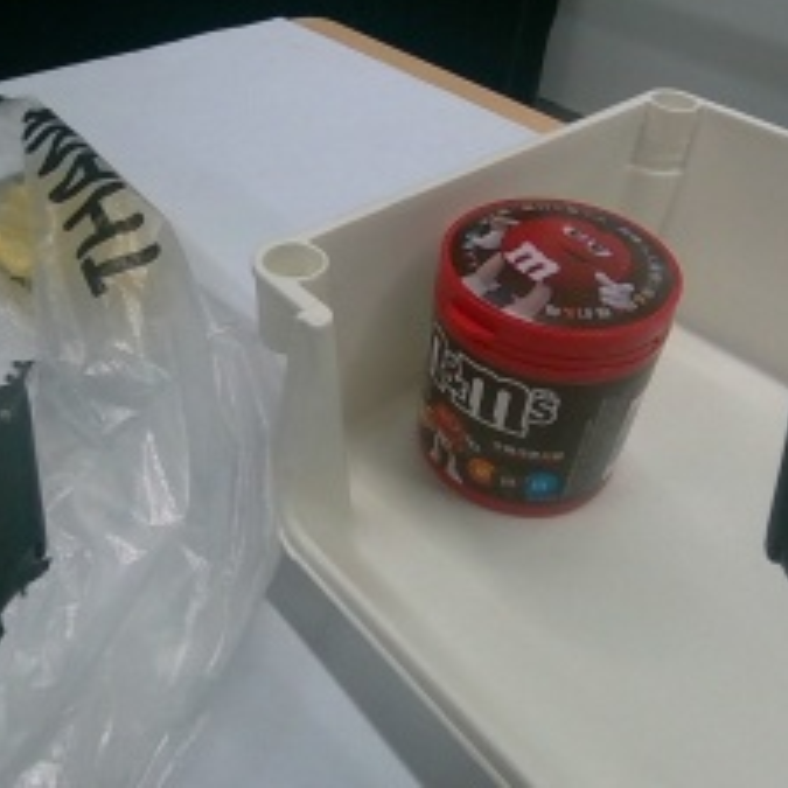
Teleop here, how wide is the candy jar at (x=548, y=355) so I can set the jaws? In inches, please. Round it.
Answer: 2 inches
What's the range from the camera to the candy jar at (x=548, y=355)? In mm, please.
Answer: 189 millimetres
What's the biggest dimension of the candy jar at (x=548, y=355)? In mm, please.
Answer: 92 millimetres
